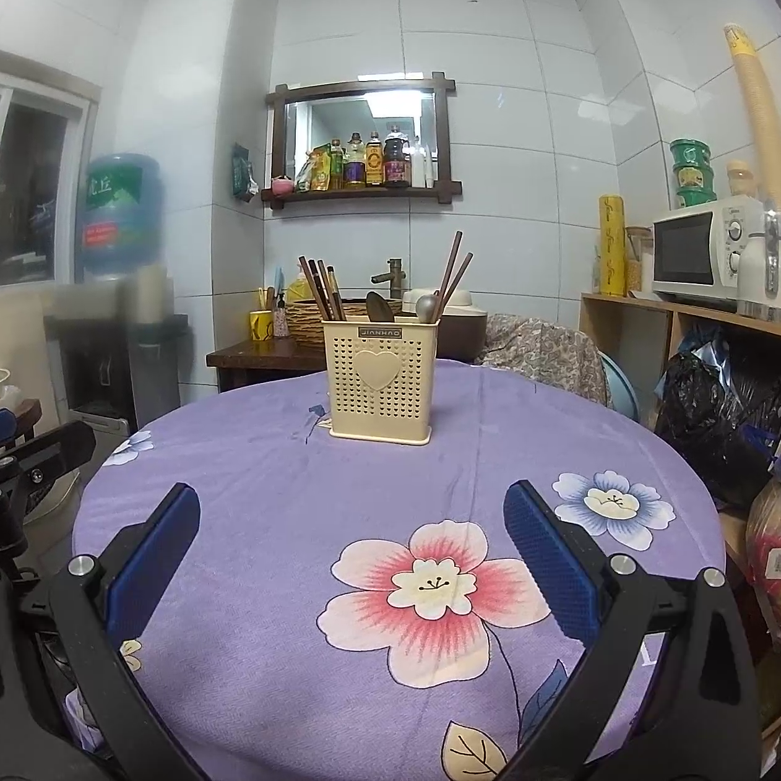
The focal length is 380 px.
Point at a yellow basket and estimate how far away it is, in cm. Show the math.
Position in the image: (380, 366)
Edges: (328, 375), (433, 382)
Apparent size = sqrt((433 - 328)^2 + (382 - 375)^2) = 105 px
Physical size ≈ 13.3 cm
Depth = focal length * physical size / apparent size = 380 * 13.3 / 105 = 48.1 cm
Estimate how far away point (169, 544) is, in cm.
8.6
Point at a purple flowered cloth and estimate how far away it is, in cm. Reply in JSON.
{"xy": [352, 620], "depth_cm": 21.2}
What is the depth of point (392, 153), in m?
1.20
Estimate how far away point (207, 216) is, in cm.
108.4
